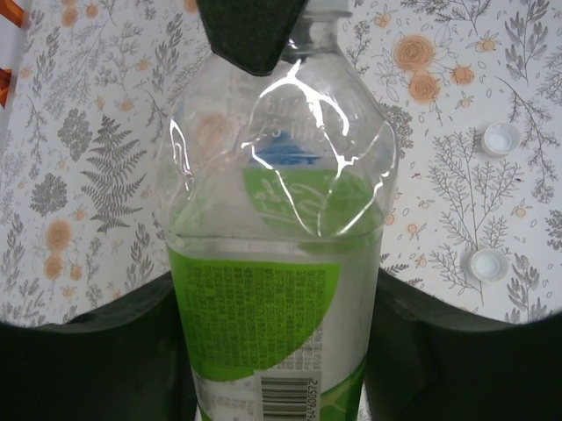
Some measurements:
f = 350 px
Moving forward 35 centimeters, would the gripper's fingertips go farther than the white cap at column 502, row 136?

Yes.

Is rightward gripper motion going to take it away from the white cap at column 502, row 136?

No.

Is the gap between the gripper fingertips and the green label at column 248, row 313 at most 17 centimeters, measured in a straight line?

Yes.

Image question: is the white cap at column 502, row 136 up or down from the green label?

Up.

